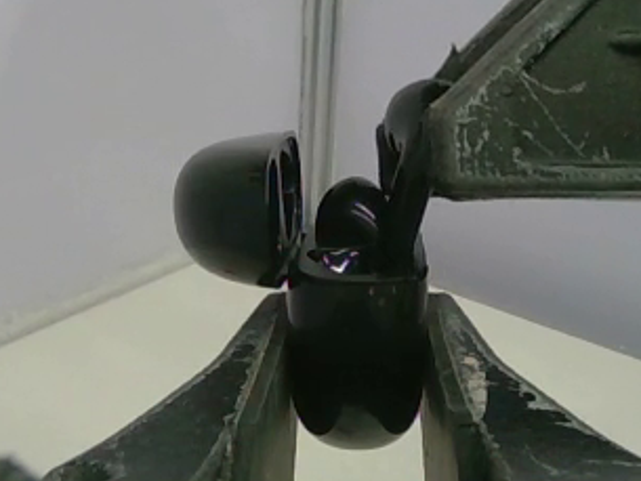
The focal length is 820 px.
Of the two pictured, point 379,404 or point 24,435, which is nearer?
point 379,404

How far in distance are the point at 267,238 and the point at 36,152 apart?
650 mm

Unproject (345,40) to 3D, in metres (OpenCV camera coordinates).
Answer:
(0.030, -0.235, 0.955)

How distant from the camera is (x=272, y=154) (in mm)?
122

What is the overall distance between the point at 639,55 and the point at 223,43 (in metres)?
0.775

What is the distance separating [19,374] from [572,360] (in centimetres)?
48.8

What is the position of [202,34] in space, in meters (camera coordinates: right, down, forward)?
(-0.119, -0.210, 0.836)

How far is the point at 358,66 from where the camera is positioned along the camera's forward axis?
954 millimetres

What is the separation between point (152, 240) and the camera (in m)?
0.868

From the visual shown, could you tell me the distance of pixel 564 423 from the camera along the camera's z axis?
89 mm

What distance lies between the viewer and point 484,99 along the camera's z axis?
11.8 cm

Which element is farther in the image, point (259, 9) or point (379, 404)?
point (259, 9)

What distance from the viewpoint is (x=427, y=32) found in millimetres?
885

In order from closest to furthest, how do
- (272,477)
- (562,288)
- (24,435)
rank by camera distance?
(272,477)
(24,435)
(562,288)

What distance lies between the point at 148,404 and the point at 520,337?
1.170 ft

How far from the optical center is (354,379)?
0.122 m

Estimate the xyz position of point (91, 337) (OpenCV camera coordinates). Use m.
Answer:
(-0.208, 0.087, 0.765)

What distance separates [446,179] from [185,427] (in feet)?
0.168

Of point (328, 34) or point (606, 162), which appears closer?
point (606, 162)

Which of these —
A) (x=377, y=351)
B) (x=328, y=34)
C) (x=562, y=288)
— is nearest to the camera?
(x=377, y=351)

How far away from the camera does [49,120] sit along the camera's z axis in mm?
724

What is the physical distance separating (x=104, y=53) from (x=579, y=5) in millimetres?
681

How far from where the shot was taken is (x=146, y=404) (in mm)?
673
